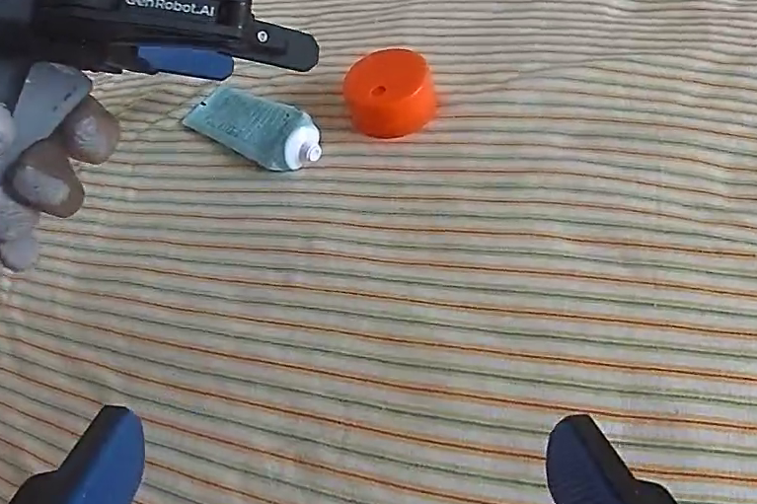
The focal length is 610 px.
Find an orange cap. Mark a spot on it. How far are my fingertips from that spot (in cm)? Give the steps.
Where the fingertips would meet: at (343, 417), depth ≈ 12.9 cm
Orange cap: at (392, 100), depth ≈ 29.1 cm
Forward = object depth - fingertip depth = 29.1 - 12.9 = 16.2 cm
Right of the fingertips ≈ 2.5 cm
Down from the fingertips ≈ -11.0 cm
Straight-line distance = √(forward² + right² + down²) = √(16.2² + 2.5² + (-11.0)²) = 19.7 cm
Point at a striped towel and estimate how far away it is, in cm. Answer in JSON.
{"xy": [660, 216], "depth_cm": 23.3}
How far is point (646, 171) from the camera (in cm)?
24.9
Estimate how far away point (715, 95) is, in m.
0.263
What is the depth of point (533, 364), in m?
0.212
